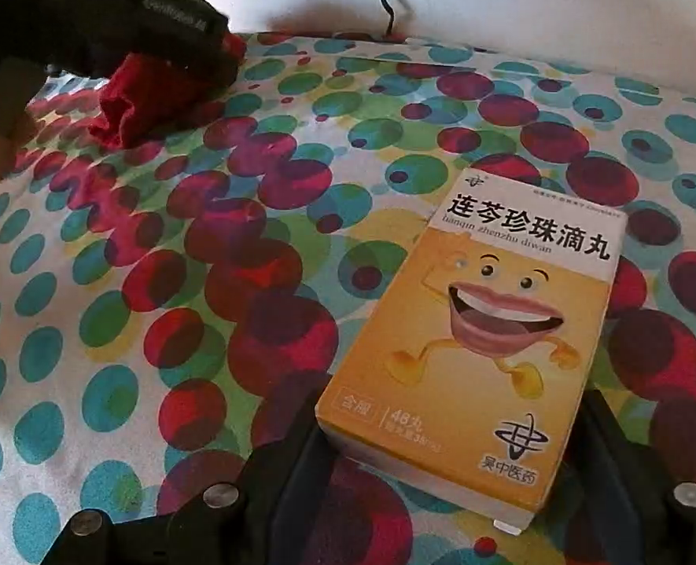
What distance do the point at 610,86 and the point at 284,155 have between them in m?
0.167

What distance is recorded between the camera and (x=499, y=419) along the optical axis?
0.089 meters

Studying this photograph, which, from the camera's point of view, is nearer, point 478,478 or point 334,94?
point 478,478

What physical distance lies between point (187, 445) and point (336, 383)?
6.0 cm

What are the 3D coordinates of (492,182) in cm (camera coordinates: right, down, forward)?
(4.0, -2.8, 13.0)

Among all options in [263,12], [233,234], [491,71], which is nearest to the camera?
[233,234]

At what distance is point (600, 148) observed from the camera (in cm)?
17.8

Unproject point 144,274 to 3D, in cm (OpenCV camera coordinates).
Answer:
(-7.9, -0.3, 17.5)

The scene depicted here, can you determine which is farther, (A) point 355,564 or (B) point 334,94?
(B) point 334,94

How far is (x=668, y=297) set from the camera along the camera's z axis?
13.0 cm

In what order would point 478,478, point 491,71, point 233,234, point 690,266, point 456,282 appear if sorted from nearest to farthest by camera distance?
point 478,478 → point 456,282 → point 690,266 → point 233,234 → point 491,71

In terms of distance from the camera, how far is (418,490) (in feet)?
0.366

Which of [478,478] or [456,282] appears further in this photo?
[456,282]

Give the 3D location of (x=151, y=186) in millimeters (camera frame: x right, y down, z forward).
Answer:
(-93, -43, 210)

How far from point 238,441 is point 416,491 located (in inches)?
2.00

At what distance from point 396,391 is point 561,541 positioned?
0.056 metres

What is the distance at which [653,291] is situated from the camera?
0.132 metres

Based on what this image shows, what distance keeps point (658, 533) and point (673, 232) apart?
12.7 cm

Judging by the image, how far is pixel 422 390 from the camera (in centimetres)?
9.6

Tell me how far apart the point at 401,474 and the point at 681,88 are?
0.819ft

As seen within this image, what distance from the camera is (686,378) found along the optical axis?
0.112m

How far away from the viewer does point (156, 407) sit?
5.49 inches

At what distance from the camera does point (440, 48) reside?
0.809 feet
